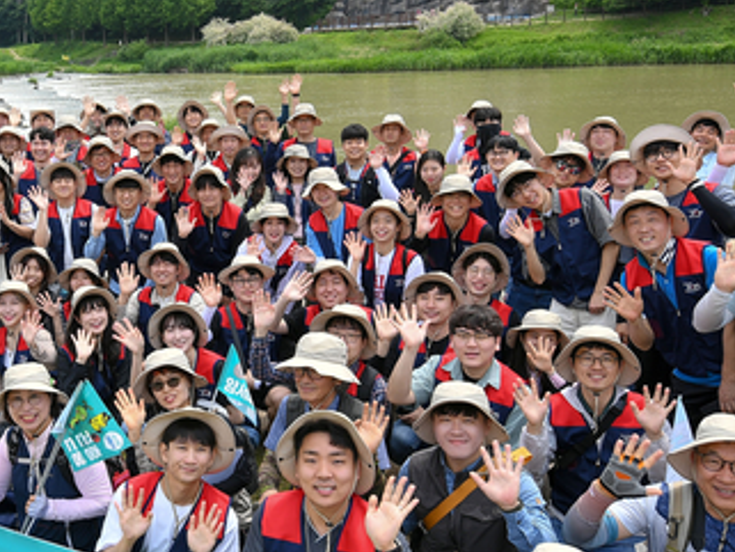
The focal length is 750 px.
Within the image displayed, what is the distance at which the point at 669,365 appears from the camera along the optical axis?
5986mm

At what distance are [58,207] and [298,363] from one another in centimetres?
443

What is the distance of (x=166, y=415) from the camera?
12.0 feet

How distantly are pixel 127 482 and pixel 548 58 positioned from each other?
3757cm

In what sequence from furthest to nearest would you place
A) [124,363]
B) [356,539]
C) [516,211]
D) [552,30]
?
1. [552,30]
2. [516,211]
3. [124,363]
4. [356,539]

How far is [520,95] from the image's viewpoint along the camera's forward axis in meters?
28.3

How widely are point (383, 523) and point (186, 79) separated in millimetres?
46076

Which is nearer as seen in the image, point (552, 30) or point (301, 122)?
point (301, 122)

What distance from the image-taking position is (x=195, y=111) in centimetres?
1022

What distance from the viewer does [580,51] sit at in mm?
38984

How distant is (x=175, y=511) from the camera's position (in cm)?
376

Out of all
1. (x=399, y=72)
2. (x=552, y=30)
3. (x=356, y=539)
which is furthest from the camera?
(x=552, y=30)

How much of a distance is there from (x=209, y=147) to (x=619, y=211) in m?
5.35

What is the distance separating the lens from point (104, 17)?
6516cm

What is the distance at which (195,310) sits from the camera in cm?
542

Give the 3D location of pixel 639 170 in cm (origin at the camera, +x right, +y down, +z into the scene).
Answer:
(224, -91, 705)

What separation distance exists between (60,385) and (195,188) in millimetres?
2779

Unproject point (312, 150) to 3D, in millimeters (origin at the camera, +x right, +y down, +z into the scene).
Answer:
(-720, -1567, 9350)

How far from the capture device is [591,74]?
3404cm

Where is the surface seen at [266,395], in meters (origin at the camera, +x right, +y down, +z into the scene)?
(-0.83, 0.95, 6.03)

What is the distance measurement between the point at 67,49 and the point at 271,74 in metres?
37.0

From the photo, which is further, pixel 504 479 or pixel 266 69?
pixel 266 69

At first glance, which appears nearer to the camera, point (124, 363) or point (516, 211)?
point (124, 363)
